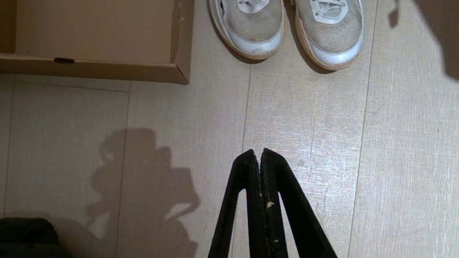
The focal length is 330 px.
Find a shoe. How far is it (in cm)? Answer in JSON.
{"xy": [247, 7], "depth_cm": 51.2}
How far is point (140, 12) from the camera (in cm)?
56.4
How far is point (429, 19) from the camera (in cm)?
56.0
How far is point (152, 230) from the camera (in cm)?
58.7
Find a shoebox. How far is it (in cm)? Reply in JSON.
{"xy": [108, 32], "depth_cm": 56.6}
